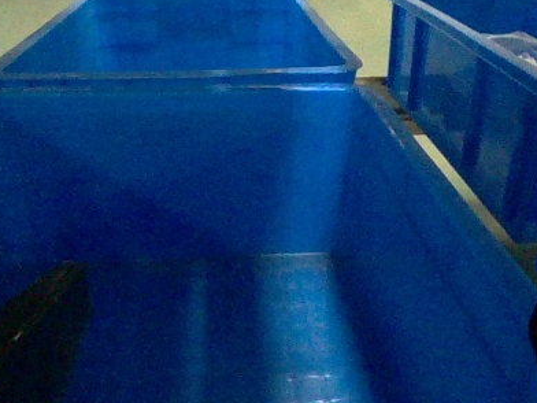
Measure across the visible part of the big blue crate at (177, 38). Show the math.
Physical size: about 32.7 cm
Edges: (26, 40), (335, 36)
Size in the image = sqrt((335 - 26)^2 + (40 - 36)^2) = 309 px
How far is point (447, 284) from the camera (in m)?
0.28
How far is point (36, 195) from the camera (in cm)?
46.8
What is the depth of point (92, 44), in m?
0.81
